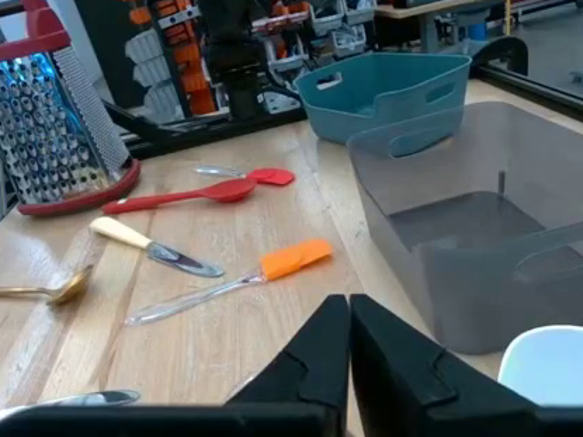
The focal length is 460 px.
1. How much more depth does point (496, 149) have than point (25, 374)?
55 mm.
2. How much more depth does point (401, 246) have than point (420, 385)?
225 mm.
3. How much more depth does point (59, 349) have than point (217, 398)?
75 mm.
